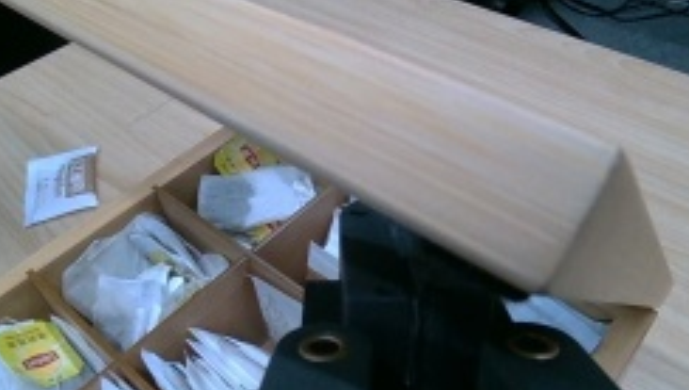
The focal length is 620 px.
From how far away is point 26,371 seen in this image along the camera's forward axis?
24.4cm

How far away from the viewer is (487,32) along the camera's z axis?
0.54 m

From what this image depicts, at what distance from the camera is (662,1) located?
192.5cm

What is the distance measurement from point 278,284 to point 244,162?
0.09 metres

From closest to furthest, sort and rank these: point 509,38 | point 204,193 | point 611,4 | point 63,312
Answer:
point 63,312 → point 204,193 → point 509,38 → point 611,4

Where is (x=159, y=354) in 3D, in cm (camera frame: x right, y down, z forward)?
(-7.5, 6.4, 24.6)

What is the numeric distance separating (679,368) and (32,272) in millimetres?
309

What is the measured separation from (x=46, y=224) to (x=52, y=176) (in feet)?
0.15

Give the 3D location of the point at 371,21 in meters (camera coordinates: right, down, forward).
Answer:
(0.024, -0.158, 0.560)

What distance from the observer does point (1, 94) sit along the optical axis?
510mm

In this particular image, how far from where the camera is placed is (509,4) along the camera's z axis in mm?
1877

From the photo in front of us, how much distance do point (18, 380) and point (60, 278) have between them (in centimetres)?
5.1

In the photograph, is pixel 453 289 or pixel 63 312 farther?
pixel 63 312

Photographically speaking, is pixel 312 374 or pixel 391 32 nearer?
pixel 312 374

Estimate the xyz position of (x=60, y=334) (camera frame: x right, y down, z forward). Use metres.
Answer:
(-0.124, 0.061, 0.265)

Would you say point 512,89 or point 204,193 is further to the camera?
point 512,89

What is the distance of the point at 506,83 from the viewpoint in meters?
0.48

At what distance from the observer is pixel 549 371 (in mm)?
67

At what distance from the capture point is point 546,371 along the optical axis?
0.07m

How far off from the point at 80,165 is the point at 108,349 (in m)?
0.23

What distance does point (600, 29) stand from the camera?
1.82 metres

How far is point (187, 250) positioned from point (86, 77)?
0.996 feet

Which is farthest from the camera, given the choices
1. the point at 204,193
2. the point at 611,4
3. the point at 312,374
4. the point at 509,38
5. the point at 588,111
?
the point at 611,4
